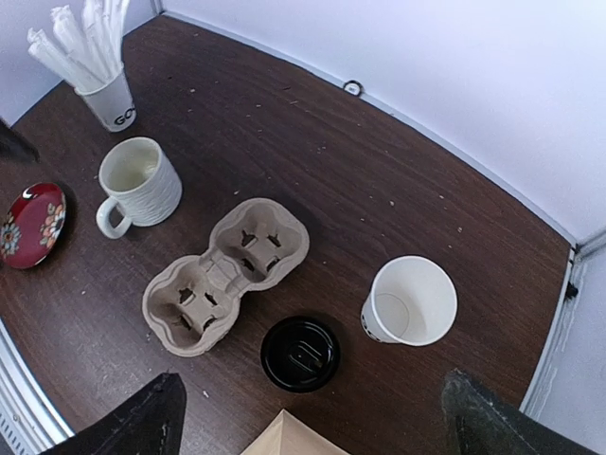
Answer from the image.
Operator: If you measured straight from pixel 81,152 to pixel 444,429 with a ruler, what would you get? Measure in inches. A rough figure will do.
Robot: ~28in
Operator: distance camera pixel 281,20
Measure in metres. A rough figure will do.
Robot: ~0.55m
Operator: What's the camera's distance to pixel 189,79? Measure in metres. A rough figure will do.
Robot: ~0.56m
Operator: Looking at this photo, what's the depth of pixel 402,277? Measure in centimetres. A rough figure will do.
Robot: ~32cm
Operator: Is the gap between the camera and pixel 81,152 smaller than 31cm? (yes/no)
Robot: no
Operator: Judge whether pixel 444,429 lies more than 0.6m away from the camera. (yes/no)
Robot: no
